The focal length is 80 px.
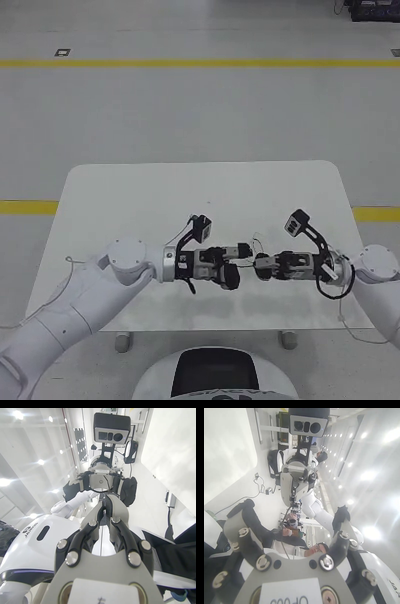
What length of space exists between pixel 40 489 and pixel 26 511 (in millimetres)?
1298

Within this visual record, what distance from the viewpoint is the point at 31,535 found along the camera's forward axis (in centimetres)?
38.9

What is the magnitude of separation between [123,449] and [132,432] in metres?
0.595

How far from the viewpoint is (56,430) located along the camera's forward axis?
5078 mm

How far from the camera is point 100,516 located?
0.107m

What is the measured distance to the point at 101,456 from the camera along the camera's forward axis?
0.219 metres

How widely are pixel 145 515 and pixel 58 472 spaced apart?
593.8 centimetres

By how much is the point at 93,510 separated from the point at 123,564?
2.49 inches

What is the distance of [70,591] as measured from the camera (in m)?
0.054

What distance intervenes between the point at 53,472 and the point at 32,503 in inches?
84.28

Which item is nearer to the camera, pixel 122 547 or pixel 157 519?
pixel 122 547

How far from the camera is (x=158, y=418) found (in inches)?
13.92

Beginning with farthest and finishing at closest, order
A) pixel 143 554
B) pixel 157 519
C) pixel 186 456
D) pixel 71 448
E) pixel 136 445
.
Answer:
pixel 71 448 > pixel 136 445 > pixel 157 519 > pixel 186 456 > pixel 143 554

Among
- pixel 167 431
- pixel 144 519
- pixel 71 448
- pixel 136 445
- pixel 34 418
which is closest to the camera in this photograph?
pixel 167 431

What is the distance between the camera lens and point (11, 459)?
365.1 cm

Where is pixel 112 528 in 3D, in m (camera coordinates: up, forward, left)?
(-0.023, 0.088, -0.016)

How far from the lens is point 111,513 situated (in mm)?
98

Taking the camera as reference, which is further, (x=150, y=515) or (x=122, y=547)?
(x=150, y=515)

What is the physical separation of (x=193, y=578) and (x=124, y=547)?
27.66 inches

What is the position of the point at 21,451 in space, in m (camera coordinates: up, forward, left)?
(2.493, 3.882, 3.437)

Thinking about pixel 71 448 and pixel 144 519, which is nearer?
pixel 144 519

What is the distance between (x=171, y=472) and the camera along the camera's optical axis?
285mm

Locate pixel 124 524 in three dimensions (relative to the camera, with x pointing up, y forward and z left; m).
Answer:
(-0.018, 0.083, -0.027)
